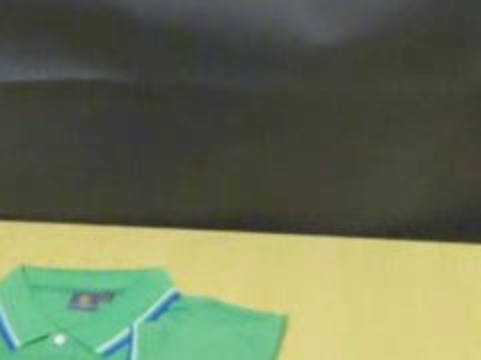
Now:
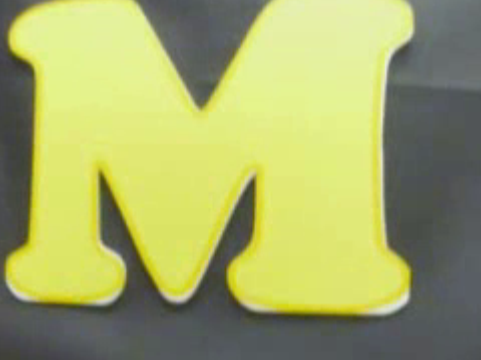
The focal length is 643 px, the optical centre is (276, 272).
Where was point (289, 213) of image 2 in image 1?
out of view
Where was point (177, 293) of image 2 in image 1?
out of view
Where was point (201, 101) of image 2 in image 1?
out of view
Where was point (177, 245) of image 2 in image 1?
out of view
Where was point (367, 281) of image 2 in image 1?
out of view
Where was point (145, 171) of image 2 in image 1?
out of view
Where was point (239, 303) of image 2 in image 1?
out of view
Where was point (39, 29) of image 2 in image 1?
out of view
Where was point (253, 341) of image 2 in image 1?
out of view
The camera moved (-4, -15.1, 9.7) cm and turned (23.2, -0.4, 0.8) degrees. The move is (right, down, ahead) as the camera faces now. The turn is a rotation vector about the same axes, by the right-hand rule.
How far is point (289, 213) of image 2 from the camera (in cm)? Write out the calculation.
Match in image 1: out of view, so can't triangulate
Estimated depth ≈ 51.2 cm
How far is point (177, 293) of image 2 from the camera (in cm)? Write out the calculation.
Match in image 1: out of view, so can't triangulate
Estimated depth ≈ 52.4 cm
